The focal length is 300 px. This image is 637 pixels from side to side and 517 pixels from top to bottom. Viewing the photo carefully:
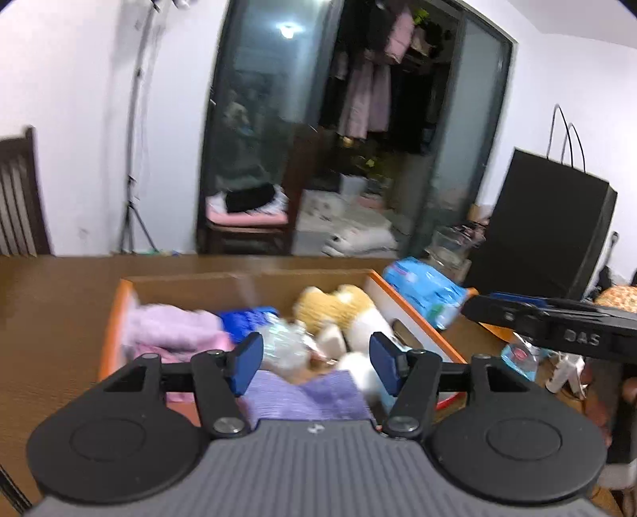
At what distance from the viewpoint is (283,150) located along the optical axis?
178.3 cm

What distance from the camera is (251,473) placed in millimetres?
45

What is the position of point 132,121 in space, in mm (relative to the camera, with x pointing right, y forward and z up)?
(-891, 1106, 703)

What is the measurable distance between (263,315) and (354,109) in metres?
2.811

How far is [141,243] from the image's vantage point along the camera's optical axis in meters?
1.516

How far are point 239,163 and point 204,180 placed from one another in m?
0.257

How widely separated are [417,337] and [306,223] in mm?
2430

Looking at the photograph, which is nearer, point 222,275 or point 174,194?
point 222,275

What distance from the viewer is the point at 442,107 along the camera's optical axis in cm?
186.2

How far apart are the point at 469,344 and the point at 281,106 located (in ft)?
5.551

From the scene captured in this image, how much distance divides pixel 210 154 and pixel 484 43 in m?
2.308

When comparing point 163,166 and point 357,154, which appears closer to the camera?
point 163,166

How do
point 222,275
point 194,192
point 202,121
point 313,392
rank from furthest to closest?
point 194,192, point 202,121, point 222,275, point 313,392

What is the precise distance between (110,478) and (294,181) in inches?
59.76

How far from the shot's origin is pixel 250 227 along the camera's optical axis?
1.422 meters

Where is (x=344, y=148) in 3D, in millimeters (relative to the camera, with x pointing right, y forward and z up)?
(306, 3180, 1339)

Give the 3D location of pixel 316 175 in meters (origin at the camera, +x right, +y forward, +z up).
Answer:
(-0.013, 3.280, 1.037)

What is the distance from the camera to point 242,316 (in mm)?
334

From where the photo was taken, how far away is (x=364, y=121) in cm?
265.0

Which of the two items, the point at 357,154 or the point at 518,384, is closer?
the point at 518,384

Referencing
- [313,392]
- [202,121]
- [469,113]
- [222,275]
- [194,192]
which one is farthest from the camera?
[469,113]

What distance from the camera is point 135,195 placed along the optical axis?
1405 mm

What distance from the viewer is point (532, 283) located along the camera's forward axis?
0.435m
